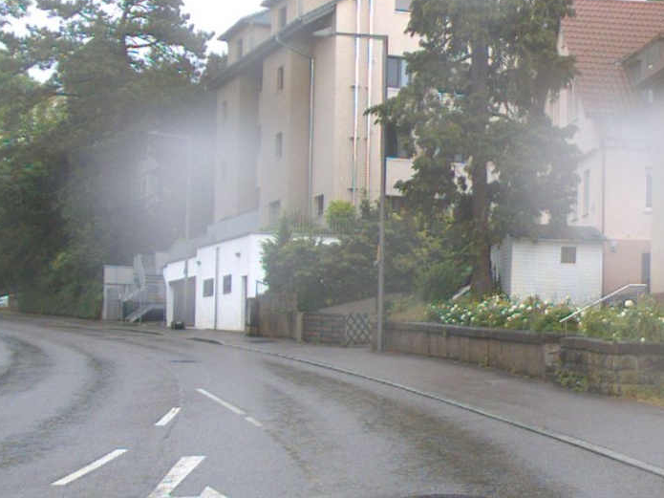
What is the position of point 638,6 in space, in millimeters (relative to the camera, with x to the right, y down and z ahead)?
(10567, -8058, 52830)

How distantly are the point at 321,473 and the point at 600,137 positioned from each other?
3496 cm

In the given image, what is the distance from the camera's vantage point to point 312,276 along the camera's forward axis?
51.1m

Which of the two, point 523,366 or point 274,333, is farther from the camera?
point 274,333

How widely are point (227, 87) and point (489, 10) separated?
4012 cm

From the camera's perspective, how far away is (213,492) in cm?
1324

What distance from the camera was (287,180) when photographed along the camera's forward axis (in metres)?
67.5

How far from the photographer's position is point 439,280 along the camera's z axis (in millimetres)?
41856

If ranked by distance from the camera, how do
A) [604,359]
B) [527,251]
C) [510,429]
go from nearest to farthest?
[510,429], [604,359], [527,251]

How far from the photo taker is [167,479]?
14.4 m

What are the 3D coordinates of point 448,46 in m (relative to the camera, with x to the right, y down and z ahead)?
(3.00, -4.99, 39.91)

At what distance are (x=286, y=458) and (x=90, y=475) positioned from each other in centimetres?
221

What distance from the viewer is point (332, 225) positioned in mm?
62889

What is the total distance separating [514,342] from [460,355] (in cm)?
446

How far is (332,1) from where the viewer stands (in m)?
68.8

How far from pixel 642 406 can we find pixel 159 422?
7100 millimetres

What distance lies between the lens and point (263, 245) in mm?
61539

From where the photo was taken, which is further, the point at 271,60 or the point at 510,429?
the point at 271,60

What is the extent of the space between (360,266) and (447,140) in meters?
11.9

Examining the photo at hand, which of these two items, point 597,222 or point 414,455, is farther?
point 597,222

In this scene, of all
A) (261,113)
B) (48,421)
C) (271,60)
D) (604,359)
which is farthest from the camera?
(261,113)

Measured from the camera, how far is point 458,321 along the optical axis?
36.8m

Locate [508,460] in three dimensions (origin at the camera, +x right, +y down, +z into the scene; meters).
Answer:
(1.83, 2.10, 15.99)
